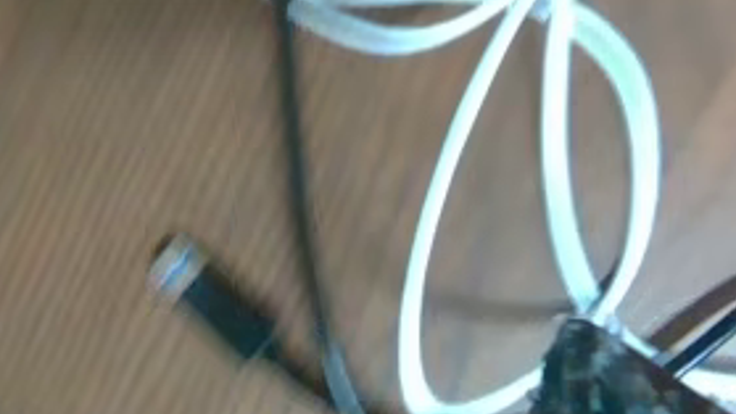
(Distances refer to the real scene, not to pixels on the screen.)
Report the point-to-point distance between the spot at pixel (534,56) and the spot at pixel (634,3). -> Around 3 cm, point to point.
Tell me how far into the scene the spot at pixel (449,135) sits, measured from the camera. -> Close to 24 cm.
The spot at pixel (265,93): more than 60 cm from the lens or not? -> no
